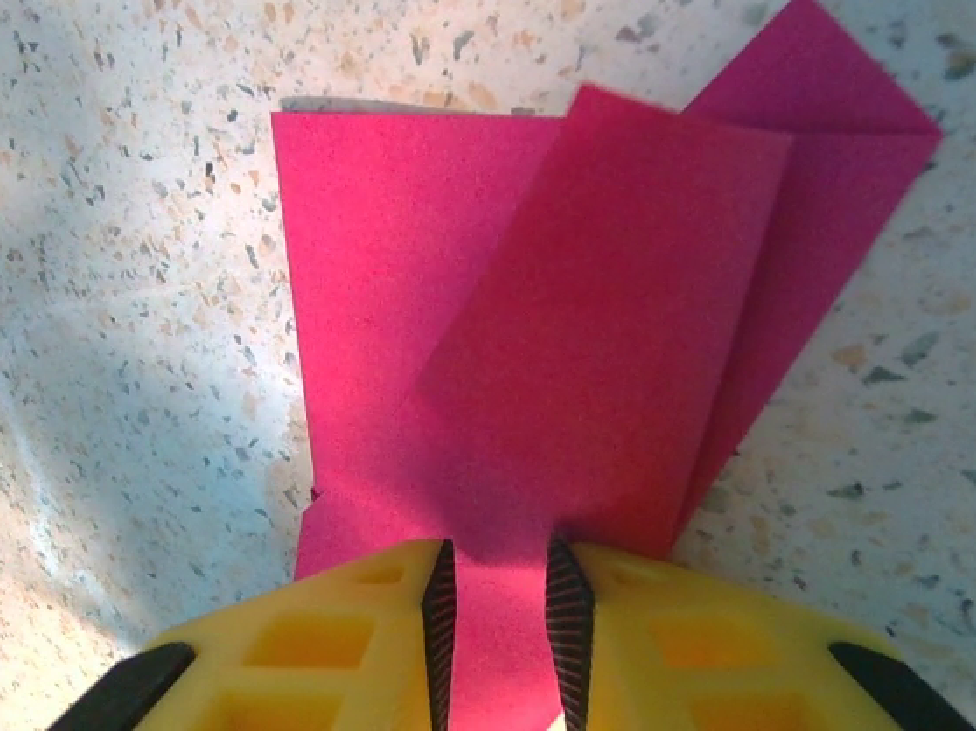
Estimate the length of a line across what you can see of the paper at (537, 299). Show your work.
Actual span: about 7.1 cm
Edge pixels: (275, 125), (743, 436)
Span in the image = sqrt((743 - 275)^2 + (436 - 125)^2) = 562 px
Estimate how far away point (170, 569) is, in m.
0.151
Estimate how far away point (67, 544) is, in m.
0.177
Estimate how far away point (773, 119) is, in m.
0.061
